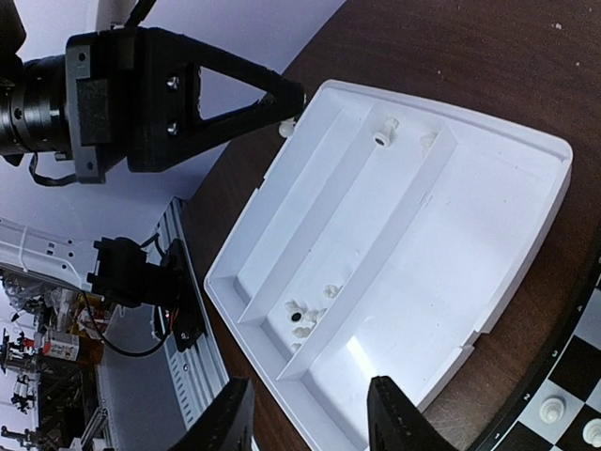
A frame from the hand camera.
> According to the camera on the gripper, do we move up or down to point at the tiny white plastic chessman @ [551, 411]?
down
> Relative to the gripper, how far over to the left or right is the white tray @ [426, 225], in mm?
96 millimetres right
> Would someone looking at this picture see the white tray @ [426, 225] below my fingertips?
no
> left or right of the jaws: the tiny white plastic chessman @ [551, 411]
right
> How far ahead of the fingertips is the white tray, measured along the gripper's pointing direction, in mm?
162 millimetres
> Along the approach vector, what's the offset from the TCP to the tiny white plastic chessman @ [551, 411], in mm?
9 millimetres
